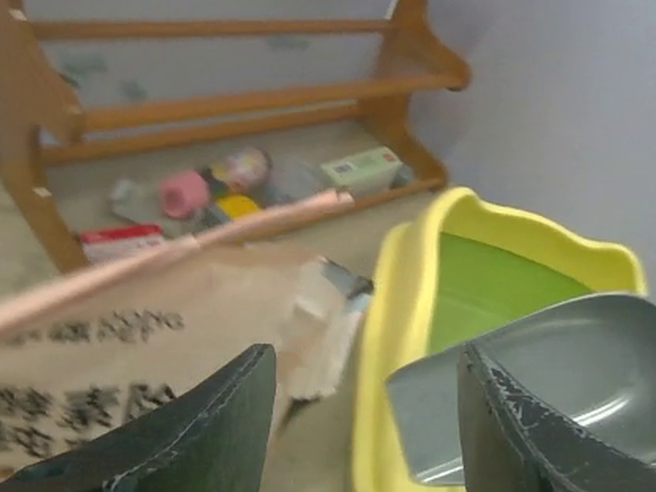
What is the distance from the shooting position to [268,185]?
68.9 centimetres

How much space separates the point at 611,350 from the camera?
26.0cm

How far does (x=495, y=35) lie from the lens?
0.808 meters

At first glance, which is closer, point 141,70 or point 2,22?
point 2,22

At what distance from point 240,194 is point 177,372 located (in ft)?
1.365

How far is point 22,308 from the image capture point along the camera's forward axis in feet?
0.729

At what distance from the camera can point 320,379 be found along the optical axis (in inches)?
12.14

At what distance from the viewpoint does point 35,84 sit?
0.491 meters

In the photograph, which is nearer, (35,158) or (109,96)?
(109,96)

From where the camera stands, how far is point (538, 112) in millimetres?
796

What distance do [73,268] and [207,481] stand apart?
48.8 centimetres

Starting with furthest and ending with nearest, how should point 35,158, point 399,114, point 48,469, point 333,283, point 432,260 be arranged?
point 399,114, point 35,158, point 432,260, point 333,283, point 48,469

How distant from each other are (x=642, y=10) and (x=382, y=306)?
1.544 ft

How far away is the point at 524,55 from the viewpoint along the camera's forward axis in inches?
31.02

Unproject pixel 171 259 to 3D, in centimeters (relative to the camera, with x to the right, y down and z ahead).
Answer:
(-6.0, 0.5, 24.7)

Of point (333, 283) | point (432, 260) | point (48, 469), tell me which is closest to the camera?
point (48, 469)

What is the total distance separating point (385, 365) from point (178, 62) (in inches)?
13.32

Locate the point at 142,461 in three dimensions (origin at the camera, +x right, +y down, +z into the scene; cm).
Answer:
(-2.4, 2.8, 8.1)

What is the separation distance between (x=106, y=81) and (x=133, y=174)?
16.3cm

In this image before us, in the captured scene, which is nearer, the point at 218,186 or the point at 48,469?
the point at 48,469

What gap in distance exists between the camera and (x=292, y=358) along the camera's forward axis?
0.982 feet

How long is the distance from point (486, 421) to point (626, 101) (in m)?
0.722

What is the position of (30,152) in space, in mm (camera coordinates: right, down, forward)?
(-247, -78, 545)
